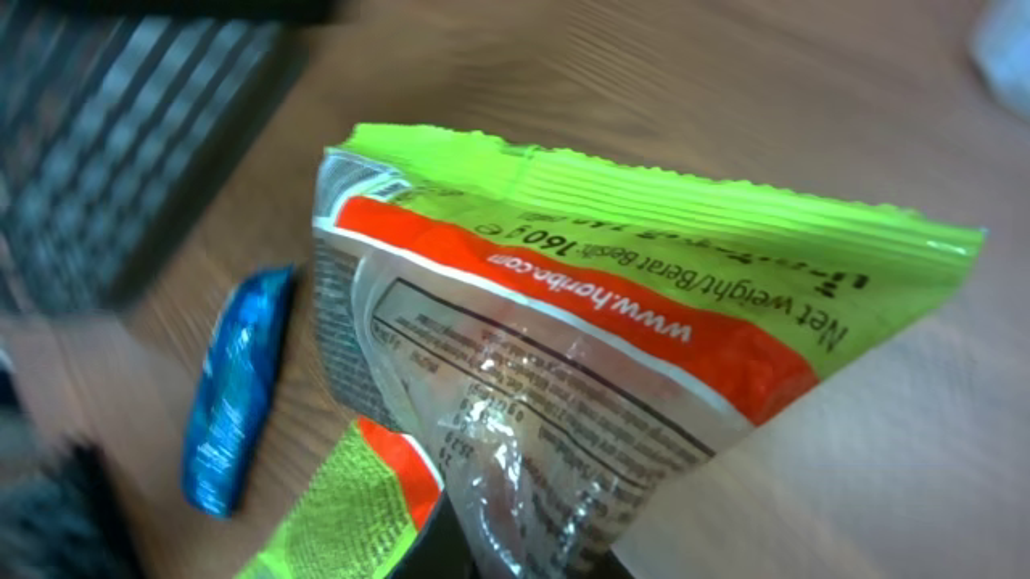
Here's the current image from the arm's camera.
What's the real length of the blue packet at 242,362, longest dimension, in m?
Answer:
0.179 metres.
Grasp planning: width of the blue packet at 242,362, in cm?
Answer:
5.0 centimetres.
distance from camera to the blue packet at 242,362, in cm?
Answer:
37.8 centimetres.
